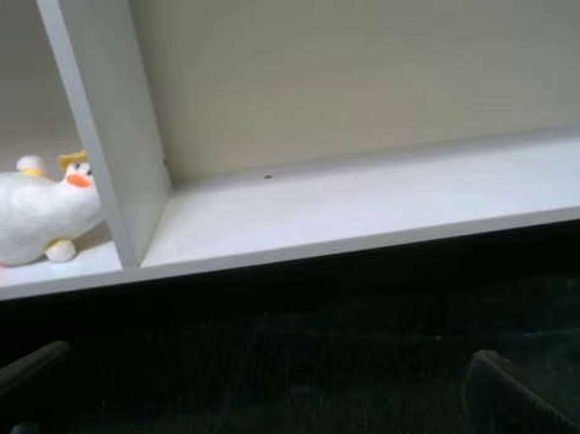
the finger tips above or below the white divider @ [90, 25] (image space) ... Below
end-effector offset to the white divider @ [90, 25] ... Left by 13.3 cm, up by 6.4 cm and forward by 24.3 cm
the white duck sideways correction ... Left by 19.2 cm
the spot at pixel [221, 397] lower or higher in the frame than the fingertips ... Lower
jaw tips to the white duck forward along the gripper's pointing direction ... 20.6 cm
